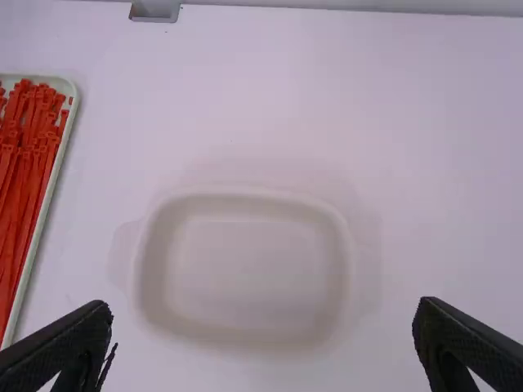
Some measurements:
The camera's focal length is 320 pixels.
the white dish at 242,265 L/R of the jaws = left
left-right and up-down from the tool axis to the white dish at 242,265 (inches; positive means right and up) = [-0.8, -4.8]
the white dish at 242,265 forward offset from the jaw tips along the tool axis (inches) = 7.3
